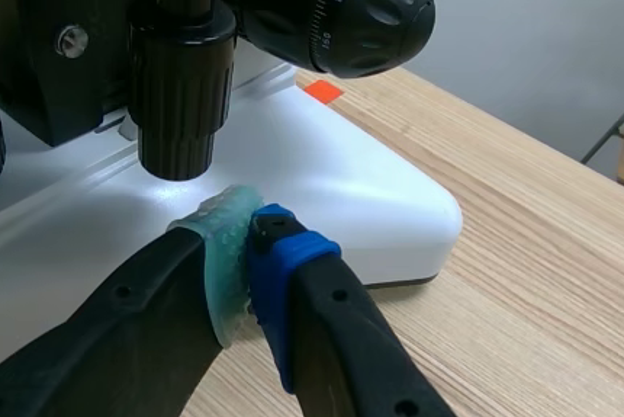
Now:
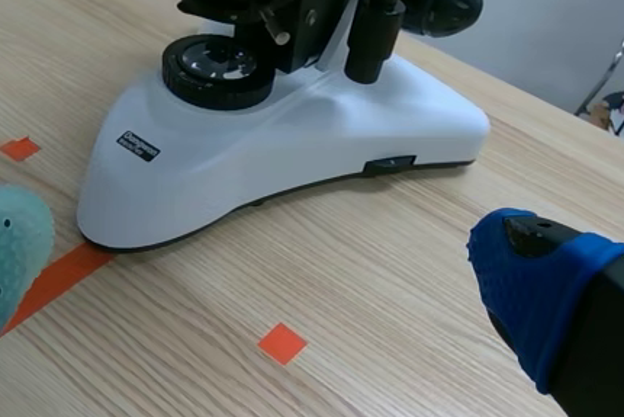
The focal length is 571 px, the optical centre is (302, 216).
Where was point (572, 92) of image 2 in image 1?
[604, 110]
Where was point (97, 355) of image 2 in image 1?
out of view
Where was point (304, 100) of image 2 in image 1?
[68, 205]
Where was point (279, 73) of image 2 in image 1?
[31, 148]
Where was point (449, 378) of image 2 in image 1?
out of view
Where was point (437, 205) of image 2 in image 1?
hidden
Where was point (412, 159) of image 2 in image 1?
hidden
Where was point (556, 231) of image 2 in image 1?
on the gripper
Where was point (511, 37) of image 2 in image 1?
[532, 44]
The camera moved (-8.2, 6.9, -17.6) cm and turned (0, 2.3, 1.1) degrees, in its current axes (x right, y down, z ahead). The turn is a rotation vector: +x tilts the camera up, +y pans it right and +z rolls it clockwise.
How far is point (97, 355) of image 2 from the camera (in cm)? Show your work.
Match in image 1: out of view, so can't triangulate
Depth ≈ 27.6 cm
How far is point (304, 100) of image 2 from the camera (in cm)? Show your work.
Match in image 1: (68, 205)
Lens distortion: small
Without the rotation = (68, 205) rotated by (0, -2.3, -1.1) degrees = (41, 210)
Disparity in x = 41 - 304 = -263 px
Pixels from centre = 41 - 302 = -261 px
Depth = (focal length * move right - pixels from centre * move ahead) / disparity = (571 * (-8.2) - (-261) * (-17.6)) / (-263) = (-4682.2 - 4593.6) / (-263) = -9275.8 / (-263) = 35.3 cm
